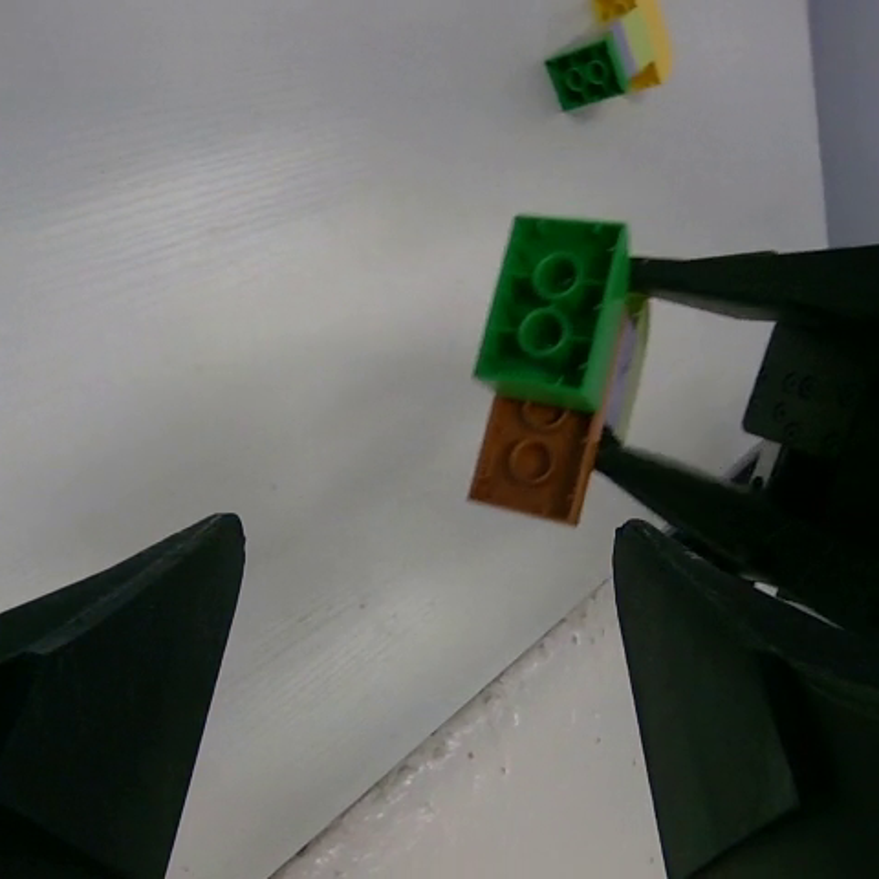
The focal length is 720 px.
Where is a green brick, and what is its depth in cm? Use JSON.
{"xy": [555, 315], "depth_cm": 18.6}
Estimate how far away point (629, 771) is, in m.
0.58
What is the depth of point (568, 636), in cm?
50.5
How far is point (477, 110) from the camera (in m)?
0.39
